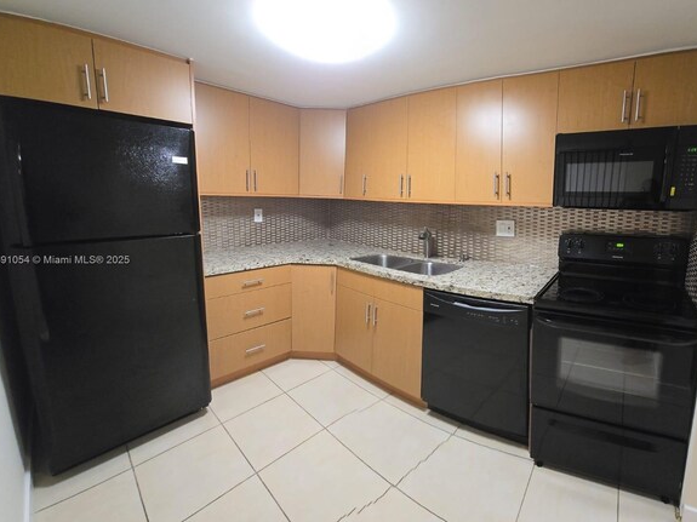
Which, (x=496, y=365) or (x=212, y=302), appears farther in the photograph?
(x=212, y=302)

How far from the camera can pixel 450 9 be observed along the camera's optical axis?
1.30 metres

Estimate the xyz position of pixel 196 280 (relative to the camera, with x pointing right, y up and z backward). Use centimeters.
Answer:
(-84, -11, -194)

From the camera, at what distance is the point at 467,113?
2082 mm

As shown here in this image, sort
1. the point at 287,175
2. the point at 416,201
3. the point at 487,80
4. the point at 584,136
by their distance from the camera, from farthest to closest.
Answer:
the point at 287,175, the point at 416,201, the point at 487,80, the point at 584,136

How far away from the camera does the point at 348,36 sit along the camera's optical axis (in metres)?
1.54

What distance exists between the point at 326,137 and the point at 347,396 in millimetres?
2031

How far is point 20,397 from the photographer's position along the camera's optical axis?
1741 mm

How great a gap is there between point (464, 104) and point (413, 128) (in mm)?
380

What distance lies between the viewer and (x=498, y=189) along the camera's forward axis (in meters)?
2.01

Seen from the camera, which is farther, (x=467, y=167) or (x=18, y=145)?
(x=467, y=167)

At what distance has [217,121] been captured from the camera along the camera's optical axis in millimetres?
2386

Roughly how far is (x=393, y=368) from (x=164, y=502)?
136 centimetres

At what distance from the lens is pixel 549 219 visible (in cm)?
212

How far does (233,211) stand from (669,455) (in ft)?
9.90

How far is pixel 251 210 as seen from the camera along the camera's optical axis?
2.99m

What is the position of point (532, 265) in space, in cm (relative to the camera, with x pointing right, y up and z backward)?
(122, -3, -221)

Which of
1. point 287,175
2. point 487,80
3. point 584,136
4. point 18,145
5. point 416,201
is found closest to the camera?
point 18,145

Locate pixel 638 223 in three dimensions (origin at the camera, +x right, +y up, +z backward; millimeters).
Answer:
(1637, 212, -1859)

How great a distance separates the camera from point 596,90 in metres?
1.67

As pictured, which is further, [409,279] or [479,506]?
[409,279]

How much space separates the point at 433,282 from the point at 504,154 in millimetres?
869

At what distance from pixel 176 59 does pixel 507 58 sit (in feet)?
5.79
